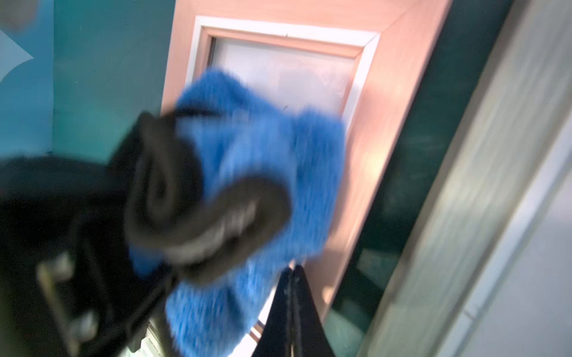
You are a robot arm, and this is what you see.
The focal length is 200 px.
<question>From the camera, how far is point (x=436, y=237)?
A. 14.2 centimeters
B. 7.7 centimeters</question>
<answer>B.</answer>
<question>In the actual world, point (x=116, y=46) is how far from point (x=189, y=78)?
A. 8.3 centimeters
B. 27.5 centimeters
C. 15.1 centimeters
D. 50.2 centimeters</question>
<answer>C.</answer>
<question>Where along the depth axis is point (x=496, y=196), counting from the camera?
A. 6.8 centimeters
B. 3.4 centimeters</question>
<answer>A.</answer>
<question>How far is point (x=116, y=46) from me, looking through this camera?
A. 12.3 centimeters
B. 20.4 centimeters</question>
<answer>B.</answer>
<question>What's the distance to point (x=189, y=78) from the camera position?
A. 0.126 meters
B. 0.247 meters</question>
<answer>A.</answer>
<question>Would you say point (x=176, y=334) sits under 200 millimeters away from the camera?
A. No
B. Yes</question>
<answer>B.</answer>
